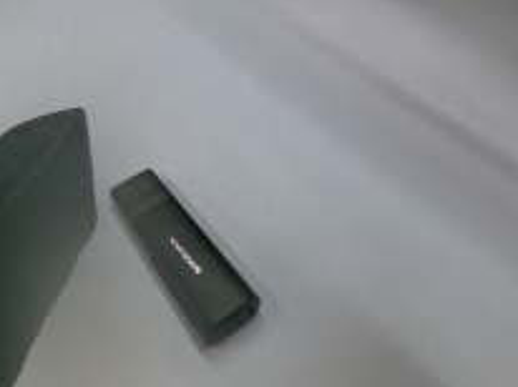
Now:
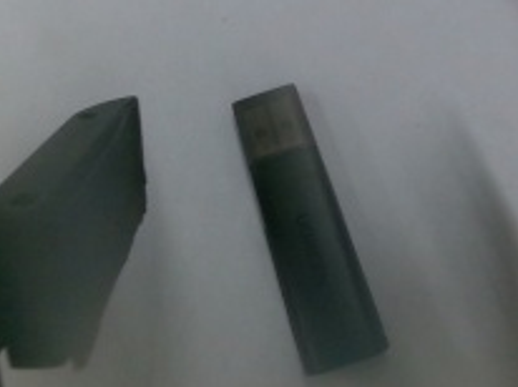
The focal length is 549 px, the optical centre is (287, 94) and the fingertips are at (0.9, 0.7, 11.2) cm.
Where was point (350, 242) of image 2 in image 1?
[215, 247]
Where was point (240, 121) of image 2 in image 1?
[116, 199]
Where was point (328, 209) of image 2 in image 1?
[194, 231]
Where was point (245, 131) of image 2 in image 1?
[122, 203]
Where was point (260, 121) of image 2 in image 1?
[131, 194]
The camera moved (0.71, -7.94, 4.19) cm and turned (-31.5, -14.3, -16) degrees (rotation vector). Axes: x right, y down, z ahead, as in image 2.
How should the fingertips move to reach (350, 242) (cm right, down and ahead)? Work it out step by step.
In image 1: (215, 247)
Lens distortion: small
Corrected for the turn = (215, 247) rotated by (31.5, 14.3, 16) degrees = (358, -67)
Shift in y = -67 − 242 = -309 px
Pixels from centre = -67 − 94 = -161 px
Depth = (focal length × move down − pixels from centre × move ahead) / shift = (549 × (-7.94) − (-161) × 4.19) / (-309) = (-4359.06 − (-674.59)) / (-309) = -3684.47 / (-309) = 11.9 cm
Right of the camera = (x − centre x) × depth / focal length = (350 − 287) × 11.9 / 549 = 1.4 cm
Down from the camera = (y − centre y) × depth / focal length = (242 − 94) × 11.9 / 549 = 3.2 cm
From the fingertips = (right, down, depth) − fingertips = (1.4, 3.2, 11.9) − (0.9, 0.7, 11.2) = (0.5, 2.5, 0.7) cm
Between the fingers? no
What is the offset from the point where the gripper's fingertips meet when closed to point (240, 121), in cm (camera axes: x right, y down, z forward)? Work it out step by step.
In image 1: (116, 199)
Lens distortion: small
Corrected for the turn = (116, 199) rotated by (31.5, 14.3, 16) degrees = (275, -143)
Shift in y = -143 − 121 = -264 px
Pixels from centre = -143 − 94 = -237 px
Depth = (focal length × move down − pixels from centre × move ahead) / shift = (549 × (-7.94) − (-237) × 4.19) / (-264) = (-4359.06 − (-993.03)) / (-264) = -3366.03 / (-264) = 12.8 cm
Right of the camera = (x − centre x) × depth / focal length = (240 − 287) × 12.8 / 549 = -1.1 cm
Down from the camera = (y − centre y) × depth / focal length = (121 − 94) × 12.8 / 549 = 0.6 cm
From the fingertips = (right, down, depth) − fingertips = (-1.1, 0.6, 12.8) − (0.9, 0.7, 11.2) = (-2.0, -0.1, 1.6) cm
Between the fingers? maybe
